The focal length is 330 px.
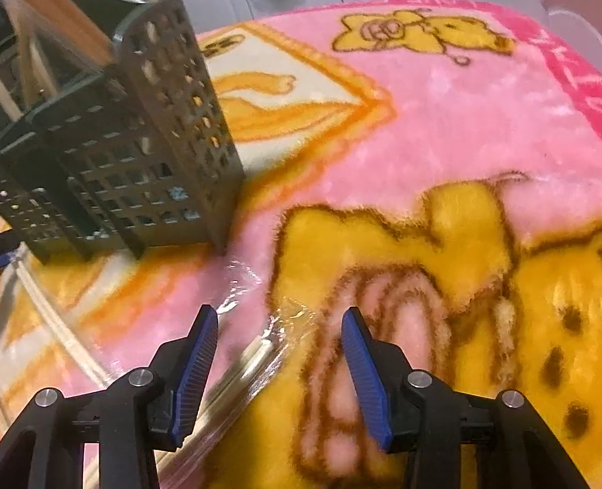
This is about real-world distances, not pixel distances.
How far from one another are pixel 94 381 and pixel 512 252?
21.6cm

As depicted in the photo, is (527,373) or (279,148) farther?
(279,148)

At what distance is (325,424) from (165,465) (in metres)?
0.068

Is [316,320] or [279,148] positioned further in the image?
[279,148]

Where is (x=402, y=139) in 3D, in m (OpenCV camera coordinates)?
(0.065, -0.066, 0.194)

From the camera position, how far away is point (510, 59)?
9.36 inches

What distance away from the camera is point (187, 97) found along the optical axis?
0.138 metres

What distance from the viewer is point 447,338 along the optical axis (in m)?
0.119

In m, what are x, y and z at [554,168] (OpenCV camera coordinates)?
(0.157, -0.044, 0.154)

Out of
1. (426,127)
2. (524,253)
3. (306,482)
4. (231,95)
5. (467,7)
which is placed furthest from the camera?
(467,7)

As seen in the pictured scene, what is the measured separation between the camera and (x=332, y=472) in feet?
0.324

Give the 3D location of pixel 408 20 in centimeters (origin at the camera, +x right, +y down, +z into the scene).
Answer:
(14.2, -28.2, 33.3)

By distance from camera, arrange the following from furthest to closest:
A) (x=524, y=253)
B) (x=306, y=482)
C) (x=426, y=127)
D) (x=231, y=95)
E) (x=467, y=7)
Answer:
(x=467, y=7) > (x=231, y=95) > (x=426, y=127) > (x=524, y=253) > (x=306, y=482)

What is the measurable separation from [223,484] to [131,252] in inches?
5.71

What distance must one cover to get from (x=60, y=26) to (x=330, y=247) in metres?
0.145

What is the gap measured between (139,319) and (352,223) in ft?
0.397

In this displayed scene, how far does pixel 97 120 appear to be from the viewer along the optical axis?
4.29 inches

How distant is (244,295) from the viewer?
15.2 cm

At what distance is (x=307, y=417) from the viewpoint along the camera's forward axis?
113mm

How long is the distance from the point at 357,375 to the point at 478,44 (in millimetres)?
345

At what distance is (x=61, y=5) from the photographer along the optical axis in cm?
5.9

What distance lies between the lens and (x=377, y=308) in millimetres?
135

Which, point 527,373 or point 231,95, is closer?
point 527,373
